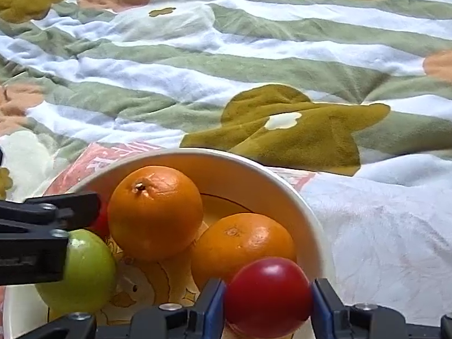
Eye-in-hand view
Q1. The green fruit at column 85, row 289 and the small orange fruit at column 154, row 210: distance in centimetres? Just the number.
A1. 6.2

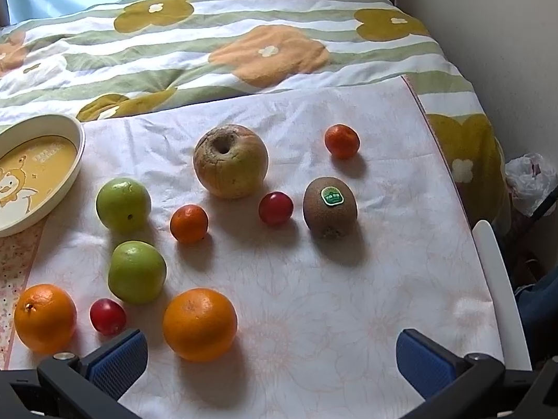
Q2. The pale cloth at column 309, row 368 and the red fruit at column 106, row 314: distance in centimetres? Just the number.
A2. 17.4

